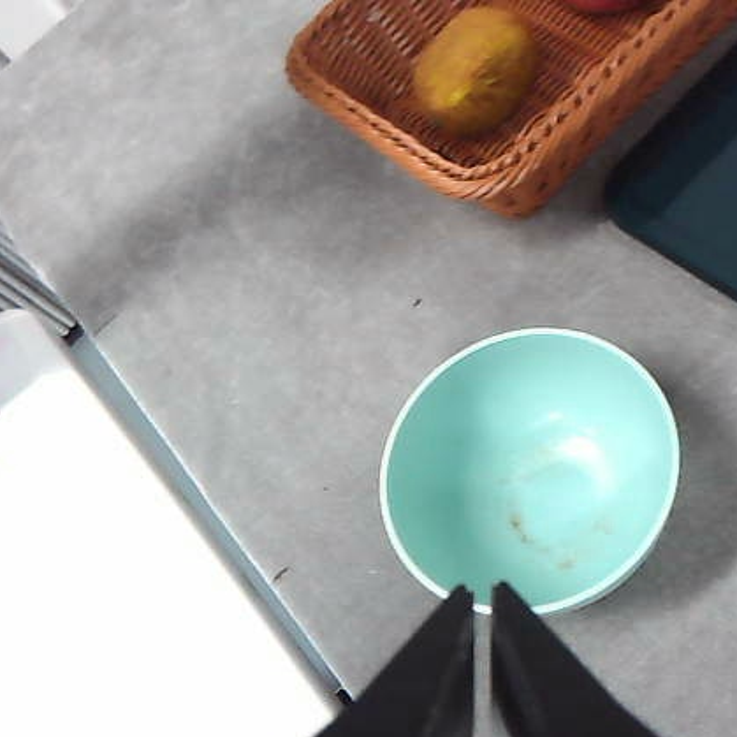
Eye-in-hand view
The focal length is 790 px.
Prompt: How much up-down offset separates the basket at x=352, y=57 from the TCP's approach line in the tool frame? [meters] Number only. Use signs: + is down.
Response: -0.102

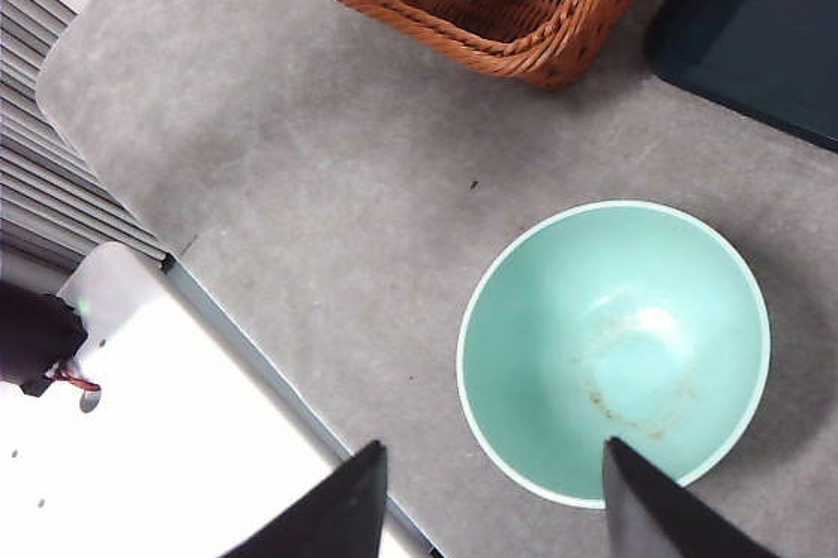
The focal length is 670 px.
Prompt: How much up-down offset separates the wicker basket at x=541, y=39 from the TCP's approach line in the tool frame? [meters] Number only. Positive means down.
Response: -0.071

